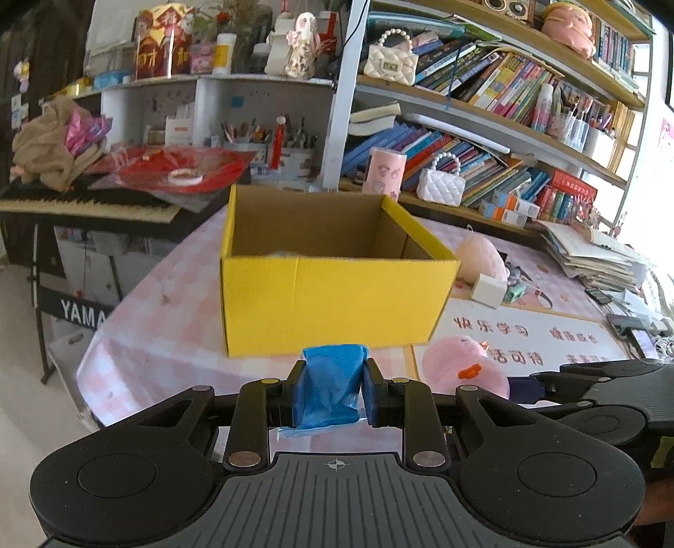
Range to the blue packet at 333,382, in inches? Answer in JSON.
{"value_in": 4.9}
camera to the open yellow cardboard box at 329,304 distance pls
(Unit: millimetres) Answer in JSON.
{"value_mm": 305}
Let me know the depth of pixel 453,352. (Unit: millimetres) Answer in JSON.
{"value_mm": 200}
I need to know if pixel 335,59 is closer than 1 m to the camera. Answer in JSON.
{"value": true}
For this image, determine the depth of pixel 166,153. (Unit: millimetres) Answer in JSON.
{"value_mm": 713}
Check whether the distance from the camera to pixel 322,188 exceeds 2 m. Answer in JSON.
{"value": false}
